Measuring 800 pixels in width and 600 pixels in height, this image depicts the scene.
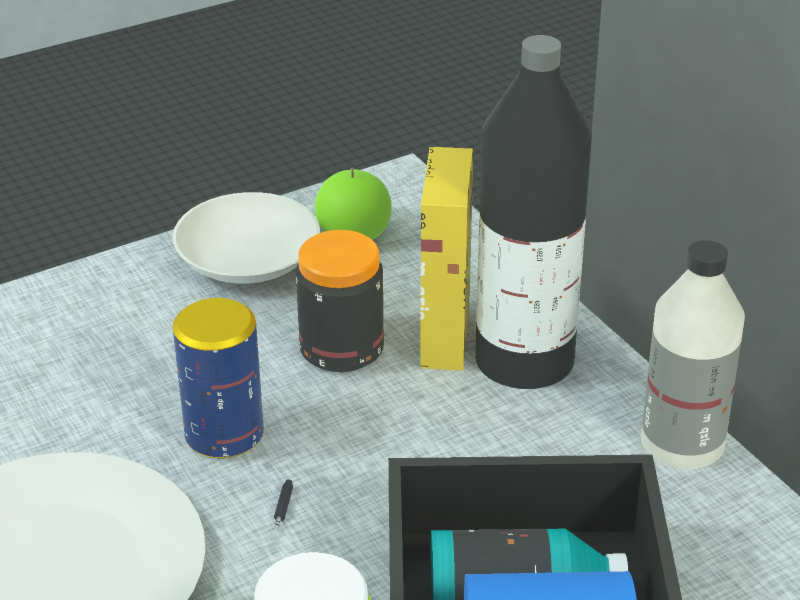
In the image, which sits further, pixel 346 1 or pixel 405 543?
pixel 346 1

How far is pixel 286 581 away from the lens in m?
1.097

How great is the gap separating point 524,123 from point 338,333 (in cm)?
25.8

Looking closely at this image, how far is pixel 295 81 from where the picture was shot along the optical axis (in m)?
3.319

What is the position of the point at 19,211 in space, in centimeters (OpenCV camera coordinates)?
(-68.5, -15.9, 294.6)

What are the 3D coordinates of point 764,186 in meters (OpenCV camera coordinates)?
(0.361, -0.112, 1.620)

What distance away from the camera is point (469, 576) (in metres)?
1.074

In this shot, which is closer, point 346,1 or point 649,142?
point 649,142

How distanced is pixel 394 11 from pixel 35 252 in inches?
43.10

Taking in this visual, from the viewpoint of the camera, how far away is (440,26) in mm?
3505

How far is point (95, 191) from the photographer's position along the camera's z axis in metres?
2.998

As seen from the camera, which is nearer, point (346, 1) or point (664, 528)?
point (664, 528)

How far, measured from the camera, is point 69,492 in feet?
4.282

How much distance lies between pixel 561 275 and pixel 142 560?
409mm

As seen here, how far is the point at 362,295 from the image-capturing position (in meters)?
1.385

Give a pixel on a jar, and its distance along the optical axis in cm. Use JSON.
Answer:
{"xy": [340, 301], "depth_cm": 138.1}

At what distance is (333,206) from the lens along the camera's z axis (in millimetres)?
1549

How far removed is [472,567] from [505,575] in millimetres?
87
